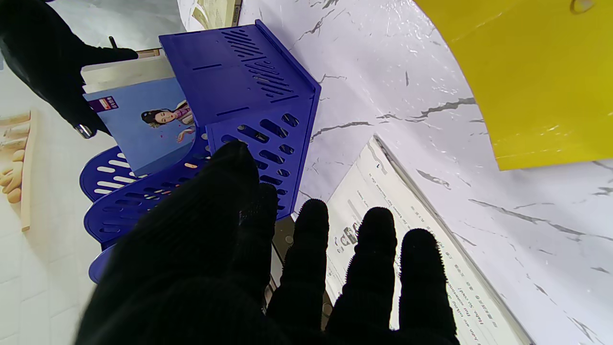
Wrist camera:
Q1. Find a blue-covered book. Give the pixel, then the depth in inches. Don't guess: give "N/A" if it isn't shown.
A1. (144,121), 12.4 in

Q2. So is the spot at (527,209) further from the camera than 3.6 in, would you say? Write 1 for yes and 0 for no.
A2. 1

